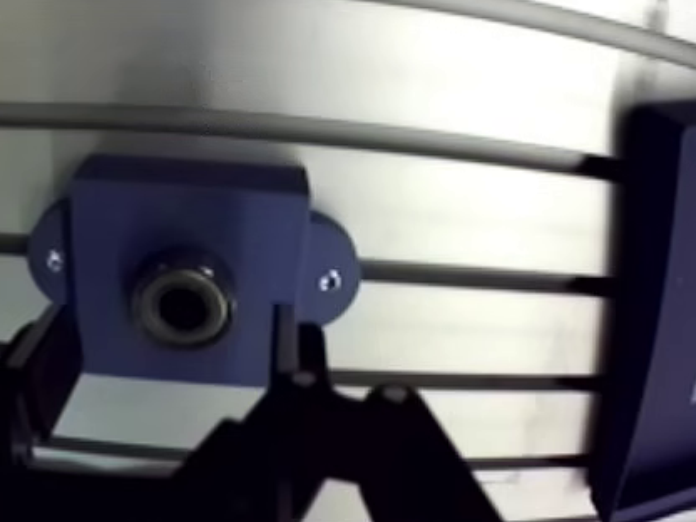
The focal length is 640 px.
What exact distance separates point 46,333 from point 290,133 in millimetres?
107

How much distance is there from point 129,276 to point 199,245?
0.026 metres

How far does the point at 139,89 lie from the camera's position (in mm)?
194

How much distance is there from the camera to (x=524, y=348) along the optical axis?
0.261 meters

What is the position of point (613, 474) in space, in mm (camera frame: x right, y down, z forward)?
(127, 100, 274)

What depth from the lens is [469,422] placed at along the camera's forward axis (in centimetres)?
27.7

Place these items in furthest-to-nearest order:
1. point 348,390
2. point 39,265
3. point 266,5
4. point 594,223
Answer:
point 348,390 > point 594,223 > point 39,265 > point 266,5

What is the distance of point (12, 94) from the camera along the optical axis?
0.616 feet

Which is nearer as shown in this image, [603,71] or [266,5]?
[266,5]

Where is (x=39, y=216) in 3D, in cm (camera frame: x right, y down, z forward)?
(-10.9, -1.6, 20.9)

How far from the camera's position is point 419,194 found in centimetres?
22.4

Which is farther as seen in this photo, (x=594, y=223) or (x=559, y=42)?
(x=594, y=223)

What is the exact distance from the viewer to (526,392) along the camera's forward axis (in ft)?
0.900

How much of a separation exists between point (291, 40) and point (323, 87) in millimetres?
18

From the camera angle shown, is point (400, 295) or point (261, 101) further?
point (400, 295)

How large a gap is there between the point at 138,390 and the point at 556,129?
0.628ft

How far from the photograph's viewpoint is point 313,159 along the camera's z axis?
21.3 centimetres

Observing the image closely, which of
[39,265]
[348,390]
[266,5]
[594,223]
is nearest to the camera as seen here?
[266,5]

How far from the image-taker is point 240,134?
21.1cm

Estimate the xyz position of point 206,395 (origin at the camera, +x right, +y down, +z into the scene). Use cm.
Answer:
(-5.7, 5.5, 25.2)

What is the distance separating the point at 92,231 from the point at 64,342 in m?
0.045

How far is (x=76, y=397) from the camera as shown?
0.248 meters

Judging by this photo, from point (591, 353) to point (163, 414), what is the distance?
187mm
